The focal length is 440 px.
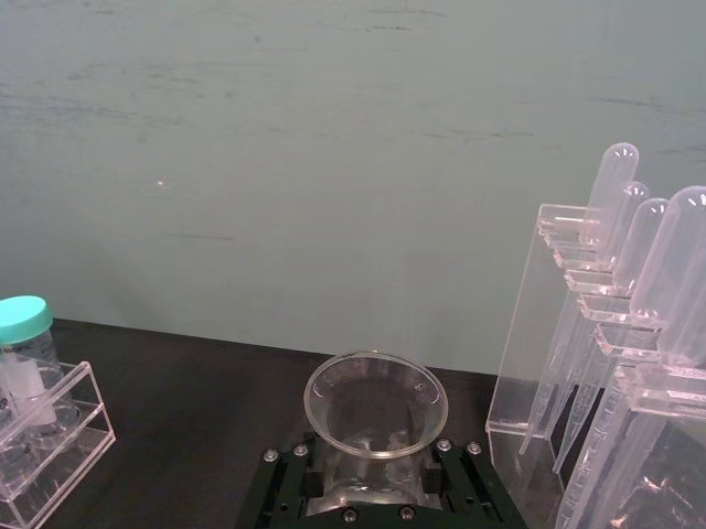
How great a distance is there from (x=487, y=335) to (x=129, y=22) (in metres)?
0.686

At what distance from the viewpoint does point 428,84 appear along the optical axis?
53.6 cm

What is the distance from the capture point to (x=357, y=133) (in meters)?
0.581

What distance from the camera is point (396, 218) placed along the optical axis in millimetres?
633

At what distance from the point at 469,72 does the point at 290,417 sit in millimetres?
440

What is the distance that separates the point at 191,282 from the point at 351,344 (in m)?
0.300

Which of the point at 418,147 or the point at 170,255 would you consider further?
the point at 170,255

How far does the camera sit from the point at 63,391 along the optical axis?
0.904 feet

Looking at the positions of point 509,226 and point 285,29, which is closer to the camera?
point 285,29

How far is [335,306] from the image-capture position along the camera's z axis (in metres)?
0.733

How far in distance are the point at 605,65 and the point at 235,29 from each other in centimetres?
44.7

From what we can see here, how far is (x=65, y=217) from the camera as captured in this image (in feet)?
2.391

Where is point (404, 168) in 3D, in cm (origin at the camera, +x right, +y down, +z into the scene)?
(7.2, -13.3, 59.3)

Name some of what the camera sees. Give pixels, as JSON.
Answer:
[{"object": "tall clear acrylic pipette stand", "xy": [585, 365]}]

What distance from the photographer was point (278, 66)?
1.828ft

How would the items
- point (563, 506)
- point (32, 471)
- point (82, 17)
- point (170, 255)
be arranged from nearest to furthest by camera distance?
point (563, 506) < point (32, 471) < point (82, 17) < point (170, 255)

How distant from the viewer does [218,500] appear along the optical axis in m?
0.287

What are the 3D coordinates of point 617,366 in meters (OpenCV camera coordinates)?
(0.091, 0.035, 0.147)
